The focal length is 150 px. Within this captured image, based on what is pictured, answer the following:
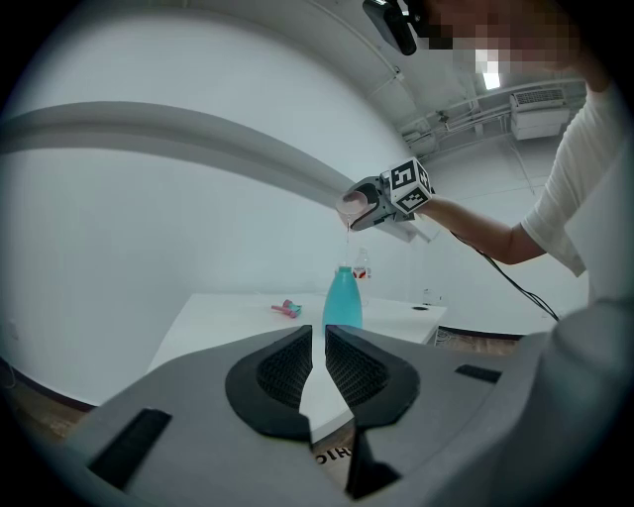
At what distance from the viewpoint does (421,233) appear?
68.04 inches

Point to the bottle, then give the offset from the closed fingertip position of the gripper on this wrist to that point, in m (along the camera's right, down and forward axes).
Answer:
(343, 299), offset (0.033, 0.025, 0.135)

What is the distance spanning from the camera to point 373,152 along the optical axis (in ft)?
3.672

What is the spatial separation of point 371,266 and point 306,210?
0.729 metres

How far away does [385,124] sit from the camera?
1.407 m

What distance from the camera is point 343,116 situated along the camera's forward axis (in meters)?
0.918

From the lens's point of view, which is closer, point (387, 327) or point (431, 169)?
point (387, 327)

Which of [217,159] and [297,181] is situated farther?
[297,181]

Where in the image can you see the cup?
(352,205)

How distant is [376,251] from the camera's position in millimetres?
1268

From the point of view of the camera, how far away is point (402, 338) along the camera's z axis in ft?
0.831

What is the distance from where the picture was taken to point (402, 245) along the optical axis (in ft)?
5.305

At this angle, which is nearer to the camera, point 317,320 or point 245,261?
point 317,320

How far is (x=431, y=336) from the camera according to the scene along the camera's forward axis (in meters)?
0.279

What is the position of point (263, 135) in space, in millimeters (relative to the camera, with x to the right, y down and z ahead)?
(-259, -548, 559)

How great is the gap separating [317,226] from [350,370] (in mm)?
856

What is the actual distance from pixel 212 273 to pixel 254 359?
638 mm

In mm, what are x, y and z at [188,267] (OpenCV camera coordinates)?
(-526, 59, 487)

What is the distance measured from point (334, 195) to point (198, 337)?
40.39 inches
